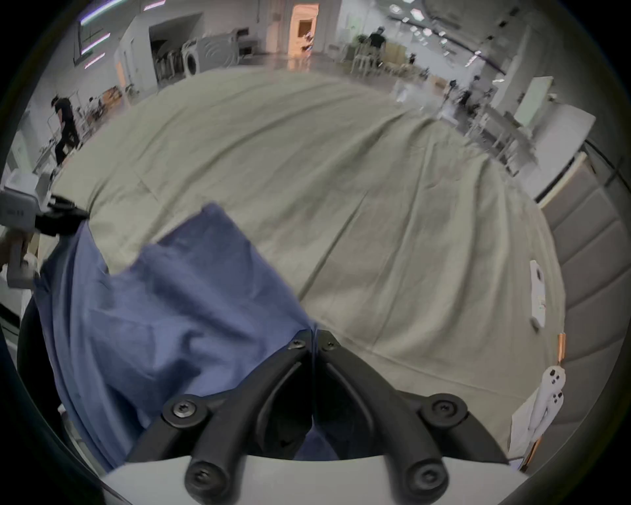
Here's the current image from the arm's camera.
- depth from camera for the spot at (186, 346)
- about 11.3 centimetres
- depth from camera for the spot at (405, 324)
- about 14.4 centimetres
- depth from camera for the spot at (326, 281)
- about 15.6 centimetres
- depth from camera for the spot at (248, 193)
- about 18.8 centimetres
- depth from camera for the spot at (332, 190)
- about 20.1 centimetres
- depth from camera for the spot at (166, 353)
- about 10.2 centimetres
